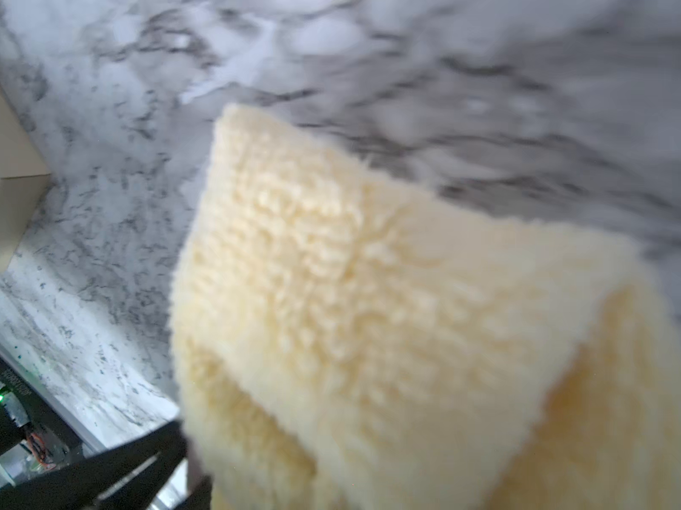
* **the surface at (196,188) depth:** 0.116 m
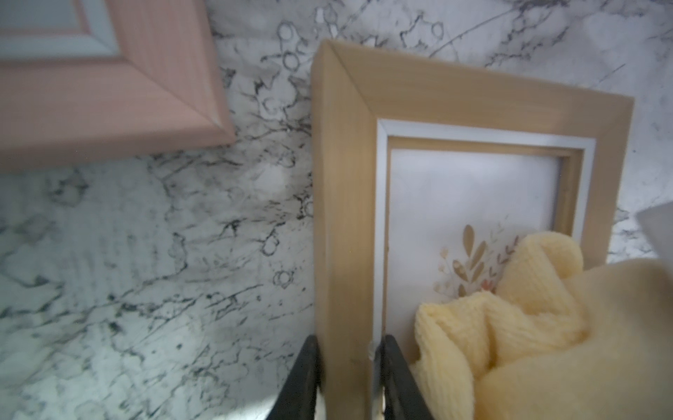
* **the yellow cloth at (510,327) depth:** 0.089 m
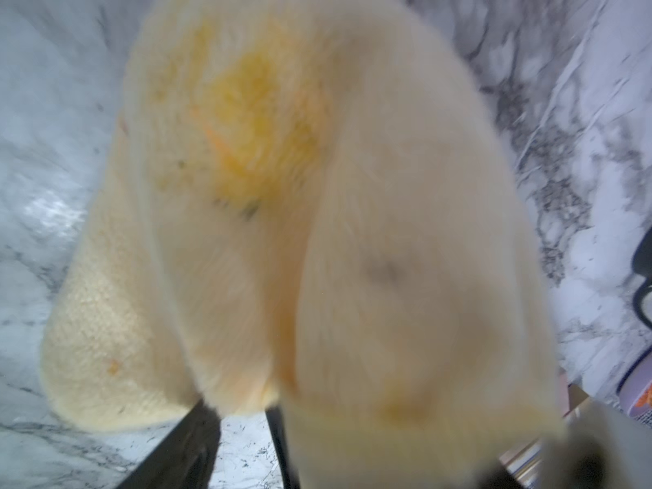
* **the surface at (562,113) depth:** 0.172 m
